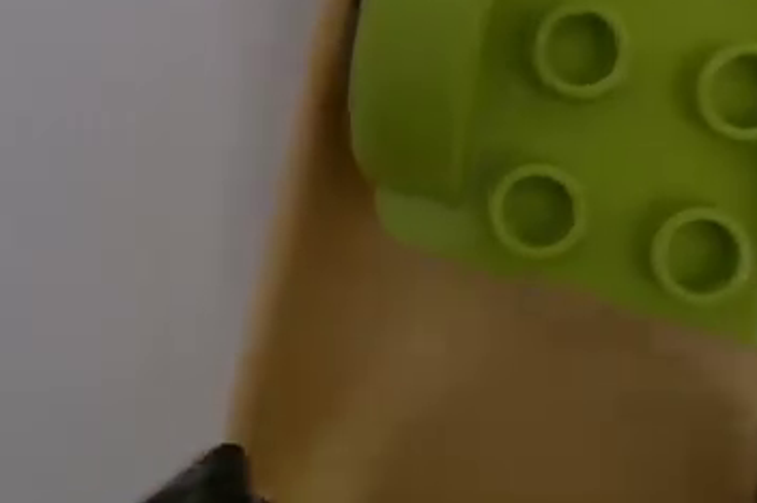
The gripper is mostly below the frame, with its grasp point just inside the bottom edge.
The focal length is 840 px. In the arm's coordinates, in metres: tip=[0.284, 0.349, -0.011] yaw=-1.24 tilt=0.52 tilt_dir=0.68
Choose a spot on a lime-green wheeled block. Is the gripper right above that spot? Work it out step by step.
Lime-green wheeled block: pixel (687, 46)
Spot straight below the gripper: (522, 457)
Gap right in the image ≈ 0.021 m
Gap up in the image ≈ 0.048 m
Image right, in the arm's axes = (cos(yaw), sin(yaw)) = (cos(-1.24), sin(-1.24)) = (0.325, -0.946)
Image up, in the arm's axes = (-sin(yaw), cos(yaw)) = (0.946, 0.325)
Move = gap right · image right + gap up · image up = 0.021 · (0.325, -0.946) + 0.048 · (0.946, 0.325) = (0.052, -0.004) m
Goal = tip + move = (0.284, 0.349) + (0.052, -0.004) = (0.336, 0.345) m
Length of the move = √(0.052² + (-0.004)²) = 0.052 m
Lined up (within 0.02 m)? 0.052 ≥ 0.02, so no
